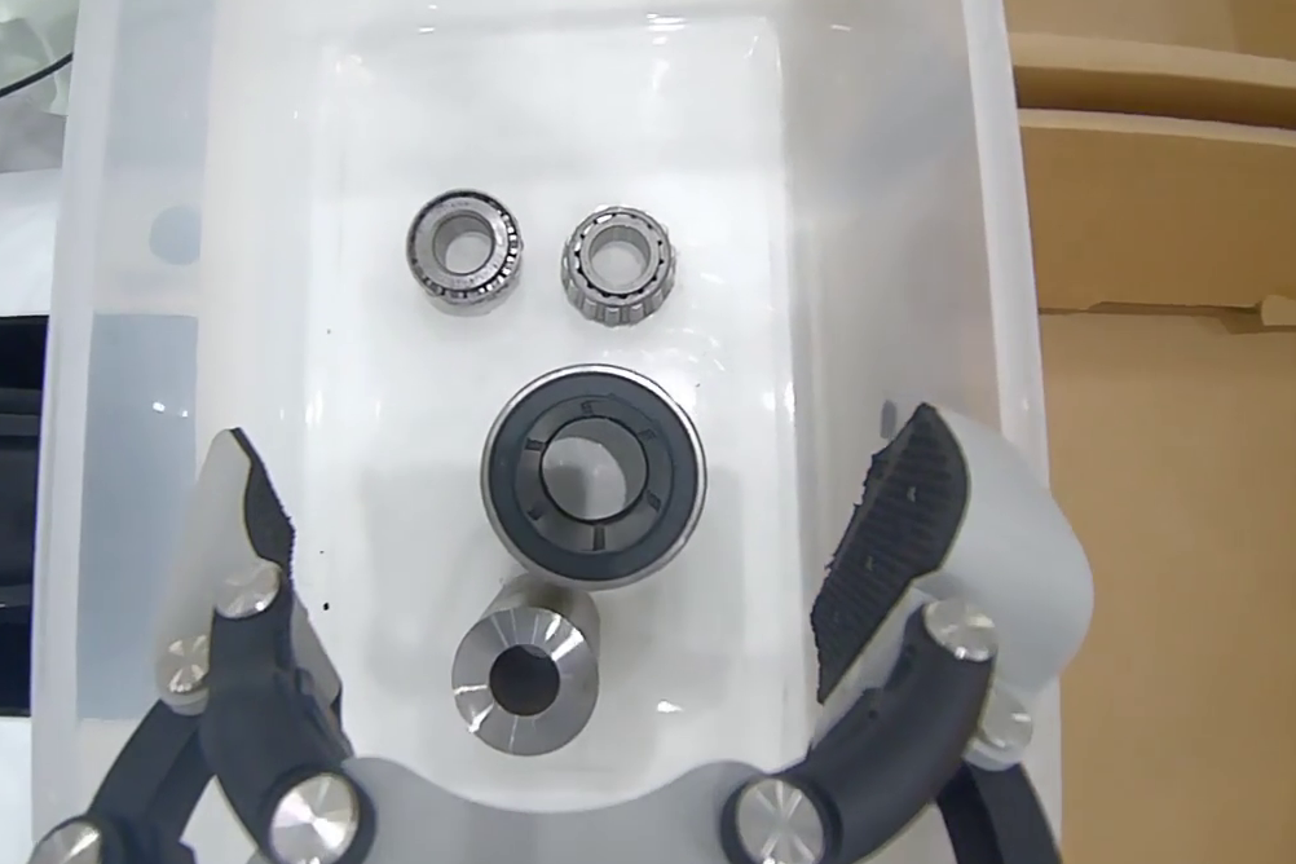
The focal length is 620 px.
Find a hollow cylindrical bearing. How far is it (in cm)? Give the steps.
Position in the image: (611, 300)
Opposite edges: (618, 207), (618, 325)
Size in pixels = 325 − 207 = 118 px
True size ≈ 3.8 cm
Distance from the camera = focal length × true size / size in pixels = 620 × 3.8 / 118 = 20.0 cm
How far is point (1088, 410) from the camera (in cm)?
19.5
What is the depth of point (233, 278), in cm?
21.9
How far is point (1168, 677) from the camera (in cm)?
18.6
